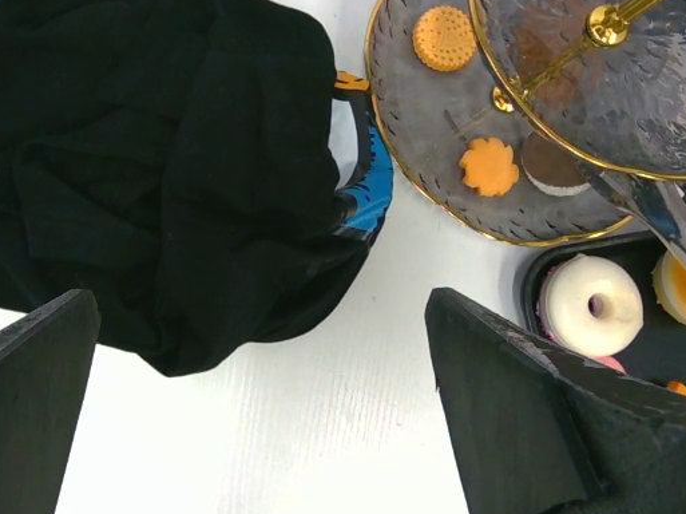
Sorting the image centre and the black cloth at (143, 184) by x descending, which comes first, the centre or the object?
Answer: the centre
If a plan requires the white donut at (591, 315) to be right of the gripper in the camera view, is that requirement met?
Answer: yes
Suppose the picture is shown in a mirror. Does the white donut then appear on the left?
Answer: yes
